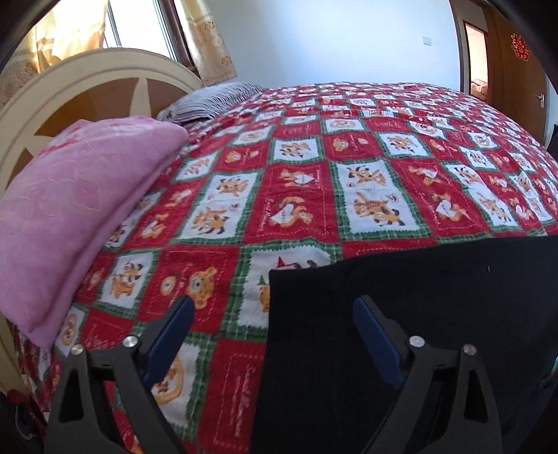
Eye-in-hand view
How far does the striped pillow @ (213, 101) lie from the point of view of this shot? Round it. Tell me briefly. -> About 74 centimetres.
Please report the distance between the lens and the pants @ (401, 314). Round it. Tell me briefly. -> 13 centimetres, roughly.
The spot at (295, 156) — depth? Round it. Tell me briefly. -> It's about 32 centimetres away.
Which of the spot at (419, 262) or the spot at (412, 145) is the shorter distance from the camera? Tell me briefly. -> The spot at (419, 262) is nearer the lens.
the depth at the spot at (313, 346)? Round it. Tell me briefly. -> Maybe 13 centimetres.
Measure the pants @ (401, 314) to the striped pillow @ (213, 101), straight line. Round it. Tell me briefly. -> My estimate is 95 centimetres.
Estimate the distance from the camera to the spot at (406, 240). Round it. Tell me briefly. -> I'd estimate 17 centimetres.
